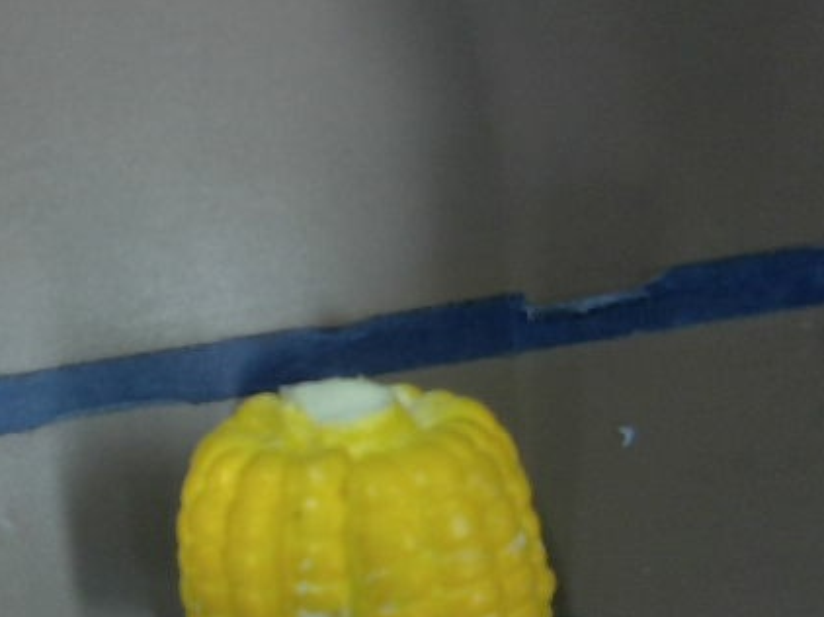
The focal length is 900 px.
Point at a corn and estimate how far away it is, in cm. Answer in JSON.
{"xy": [368, 578], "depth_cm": 10.5}
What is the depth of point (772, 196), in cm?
14.6
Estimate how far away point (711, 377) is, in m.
0.15
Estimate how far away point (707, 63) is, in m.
0.14
